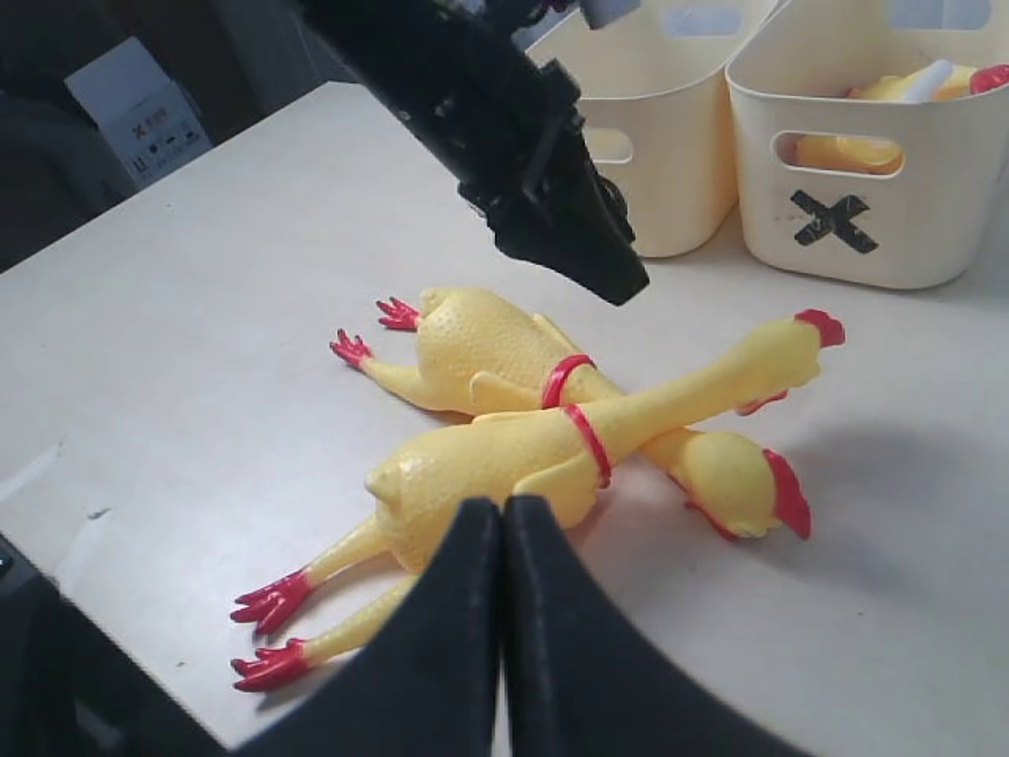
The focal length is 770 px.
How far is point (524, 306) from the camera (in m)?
0.621
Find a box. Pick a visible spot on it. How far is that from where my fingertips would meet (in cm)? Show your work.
Where the fingertips would meet: at (498, 553), depth: about 12.0 cm
Box: at (142, 111), depth: about 165.1 cm
Forward = object depth - fingertip depth = 165.1 - 12.0 = 153.1 cm
Right of the fingertips: about -75.5 cm
Down from the fingertips: about -52.9 cm
Distance = sqrt(forward^2 + right^2 + down^2) = sqrt(153.1^2 + (-75.5)^2 + (-52.9)^2) = 178.7 cm
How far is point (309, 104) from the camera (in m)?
1.100
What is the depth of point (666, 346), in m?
0.548
